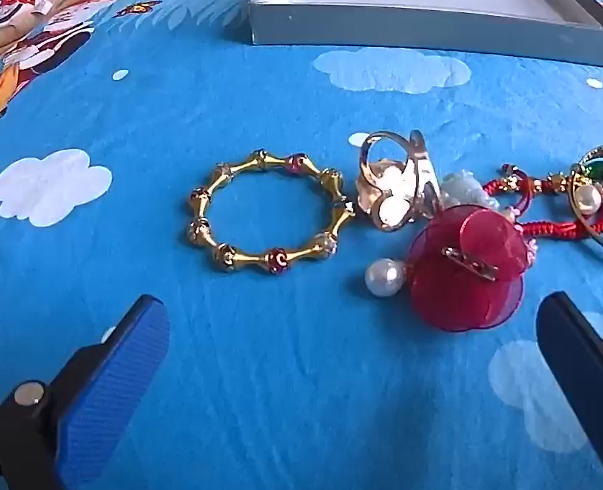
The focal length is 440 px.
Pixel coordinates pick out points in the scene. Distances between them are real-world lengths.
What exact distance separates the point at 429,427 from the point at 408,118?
162mm

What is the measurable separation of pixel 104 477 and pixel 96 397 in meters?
0.065

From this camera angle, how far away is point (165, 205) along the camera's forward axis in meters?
0.199

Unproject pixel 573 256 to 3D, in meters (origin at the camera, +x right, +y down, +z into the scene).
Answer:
(0.111, 0.008, 0.159)

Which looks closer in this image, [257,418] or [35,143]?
[257,418]

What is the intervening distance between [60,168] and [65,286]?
0.086 m

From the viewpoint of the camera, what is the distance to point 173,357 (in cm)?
15.0

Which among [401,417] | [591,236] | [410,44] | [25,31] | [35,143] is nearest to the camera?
[401,417]

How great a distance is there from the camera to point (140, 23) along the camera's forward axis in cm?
34.8

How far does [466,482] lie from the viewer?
0.372ft

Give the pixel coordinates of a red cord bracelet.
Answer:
(542, 228)

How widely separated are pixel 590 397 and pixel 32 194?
0.255 meters

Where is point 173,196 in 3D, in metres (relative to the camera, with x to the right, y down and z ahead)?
(-0.060, -0.021, 0.201)

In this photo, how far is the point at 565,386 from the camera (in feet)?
0.298

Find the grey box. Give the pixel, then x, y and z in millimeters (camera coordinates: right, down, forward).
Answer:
(438, 29), at (91, -144, 264)

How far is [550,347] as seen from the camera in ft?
0.328

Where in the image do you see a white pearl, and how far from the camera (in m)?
(384, 278), 0.152 m

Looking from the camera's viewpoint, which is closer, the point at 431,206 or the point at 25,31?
the point at 431,206

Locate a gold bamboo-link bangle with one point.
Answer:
(270, 211)

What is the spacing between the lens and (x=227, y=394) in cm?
14.0

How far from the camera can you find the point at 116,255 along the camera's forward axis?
181 millimetres

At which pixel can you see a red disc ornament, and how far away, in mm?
(467, 270), 137 mm
